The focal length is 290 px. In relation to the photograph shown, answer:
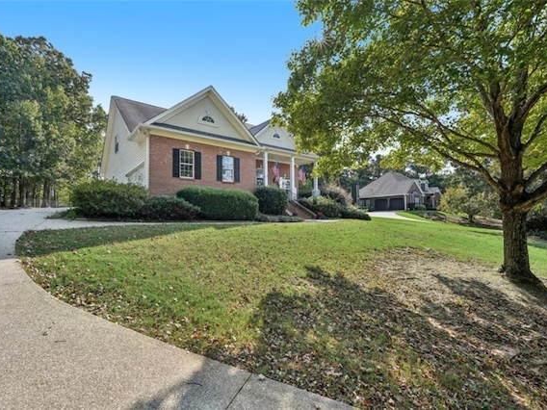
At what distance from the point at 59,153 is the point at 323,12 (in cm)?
2293

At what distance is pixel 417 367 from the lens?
3.35 meters

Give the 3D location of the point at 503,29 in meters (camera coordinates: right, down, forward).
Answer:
(3.94, -3.02, 5.08)

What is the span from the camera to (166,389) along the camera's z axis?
2385 mm

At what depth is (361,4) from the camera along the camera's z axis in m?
5.37

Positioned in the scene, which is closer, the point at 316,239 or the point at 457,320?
the point at 457,320

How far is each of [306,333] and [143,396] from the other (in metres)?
2.15

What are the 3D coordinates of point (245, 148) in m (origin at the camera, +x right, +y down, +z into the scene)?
(-1.71, -3.36, 17.26)

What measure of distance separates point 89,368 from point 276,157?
19625 mm

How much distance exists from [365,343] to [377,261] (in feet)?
15.4

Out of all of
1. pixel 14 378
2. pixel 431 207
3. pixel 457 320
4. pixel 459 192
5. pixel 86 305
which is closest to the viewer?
pixel 14 378

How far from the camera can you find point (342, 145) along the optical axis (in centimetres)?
876

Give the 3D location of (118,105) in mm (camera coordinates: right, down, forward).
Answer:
(-9179, -5908, 16955)

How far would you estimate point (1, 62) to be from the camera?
19.8m

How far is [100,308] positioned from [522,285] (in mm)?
8574

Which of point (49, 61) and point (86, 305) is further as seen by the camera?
point (49, 61)

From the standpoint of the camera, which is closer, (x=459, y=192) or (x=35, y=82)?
(x=35, y=82)

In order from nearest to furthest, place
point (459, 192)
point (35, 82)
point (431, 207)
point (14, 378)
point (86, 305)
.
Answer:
point (14, 378)
point (86, 305)
point (35, 82)
point (459, 192)
point (431, 207)

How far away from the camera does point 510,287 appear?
6.72 metres

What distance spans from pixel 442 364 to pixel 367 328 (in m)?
0.98

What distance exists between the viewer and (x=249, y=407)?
7.55 feet

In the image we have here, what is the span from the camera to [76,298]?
389cm

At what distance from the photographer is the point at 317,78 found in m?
7.08
